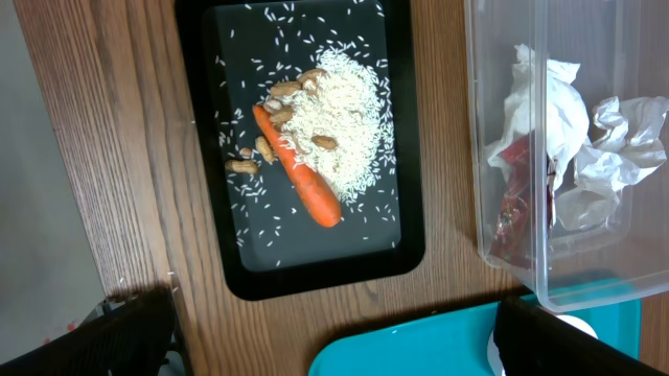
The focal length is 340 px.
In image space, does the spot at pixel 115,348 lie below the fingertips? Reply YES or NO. YES
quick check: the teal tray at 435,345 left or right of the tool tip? right
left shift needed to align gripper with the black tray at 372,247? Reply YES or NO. NO
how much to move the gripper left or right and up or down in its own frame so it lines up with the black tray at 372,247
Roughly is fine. right 39mm; down 138mm
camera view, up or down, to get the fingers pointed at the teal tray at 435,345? down
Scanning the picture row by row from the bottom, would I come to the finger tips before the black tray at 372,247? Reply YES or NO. YES
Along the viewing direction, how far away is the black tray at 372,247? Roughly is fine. 355mm
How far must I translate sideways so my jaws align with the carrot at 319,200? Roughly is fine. left 15mm
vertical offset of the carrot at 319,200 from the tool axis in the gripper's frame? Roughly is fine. down 74mm
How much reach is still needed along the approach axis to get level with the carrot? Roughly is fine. 205mm
